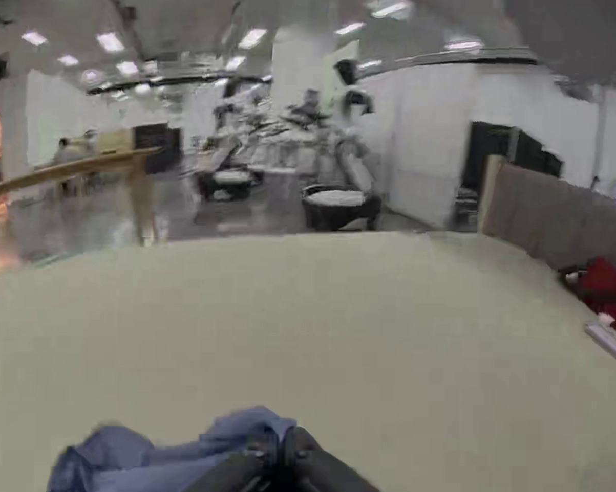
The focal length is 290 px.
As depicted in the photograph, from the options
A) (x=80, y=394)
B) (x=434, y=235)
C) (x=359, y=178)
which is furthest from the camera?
(x=359, y=178)

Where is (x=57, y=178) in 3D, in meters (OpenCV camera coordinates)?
(-1.284, -0.433, 1.141)

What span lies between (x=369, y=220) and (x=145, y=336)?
2378 mm

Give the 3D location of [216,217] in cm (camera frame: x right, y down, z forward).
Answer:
(-95.8, -32.7, 298.8)

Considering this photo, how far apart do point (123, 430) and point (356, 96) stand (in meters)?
2.525

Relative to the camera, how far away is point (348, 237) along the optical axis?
971mm

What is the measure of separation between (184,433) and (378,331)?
33.8 cm

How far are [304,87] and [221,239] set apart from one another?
546.1cm

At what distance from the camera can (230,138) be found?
3.389m

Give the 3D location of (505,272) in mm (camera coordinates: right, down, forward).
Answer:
(639, 56, 808)

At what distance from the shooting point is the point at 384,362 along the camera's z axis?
39.0cm

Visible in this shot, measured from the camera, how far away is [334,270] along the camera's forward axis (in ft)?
2.277

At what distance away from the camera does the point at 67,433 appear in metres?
0.204

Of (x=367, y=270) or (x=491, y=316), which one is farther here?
(x=367, y=270)

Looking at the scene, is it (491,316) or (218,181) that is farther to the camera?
(218,181)

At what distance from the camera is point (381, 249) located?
2.861 ft

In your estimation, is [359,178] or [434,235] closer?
[434,235]

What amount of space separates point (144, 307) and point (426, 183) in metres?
3.058

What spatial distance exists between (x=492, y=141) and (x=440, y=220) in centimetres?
204.2

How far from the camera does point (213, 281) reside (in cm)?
59.5

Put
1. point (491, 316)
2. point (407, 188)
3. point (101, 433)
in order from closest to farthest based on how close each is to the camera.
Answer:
point (101, 433) < point (491, 316) < point (407, 188)

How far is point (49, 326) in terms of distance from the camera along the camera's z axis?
1.255 ft

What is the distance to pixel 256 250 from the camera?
0.787 m
